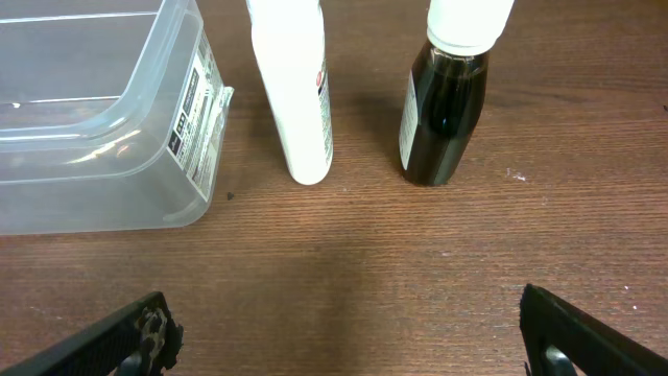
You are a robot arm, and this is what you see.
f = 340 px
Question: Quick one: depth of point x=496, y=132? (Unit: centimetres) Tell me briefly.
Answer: Point x=496, y=132 has a depth from the camera of 22.9cm.

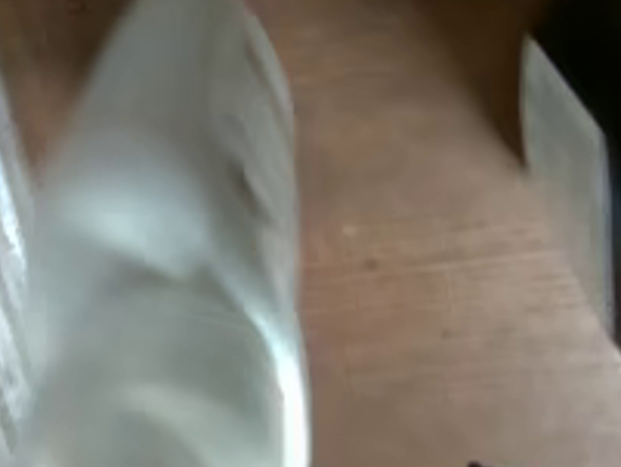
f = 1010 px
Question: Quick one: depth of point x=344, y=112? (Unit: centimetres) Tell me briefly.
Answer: Point x=344, y=112 has a depth from the camera of 20.6cm.

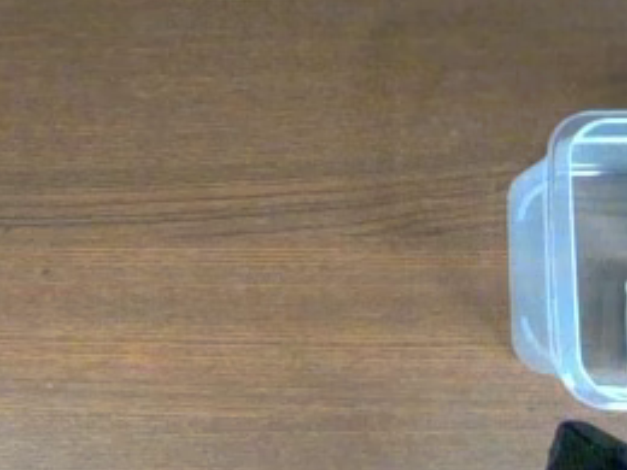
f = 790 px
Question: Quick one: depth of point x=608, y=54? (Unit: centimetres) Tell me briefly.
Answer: Point x=608, y=54 has a depth from the camera of 49.2cm.

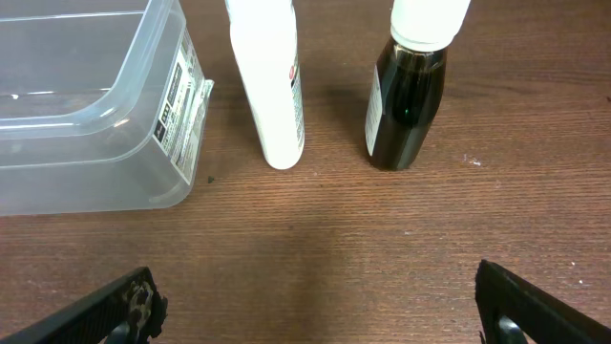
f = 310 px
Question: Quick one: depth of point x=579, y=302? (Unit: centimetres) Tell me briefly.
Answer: Point x=579, y=302 has a depth from the camera of 16.4cm.

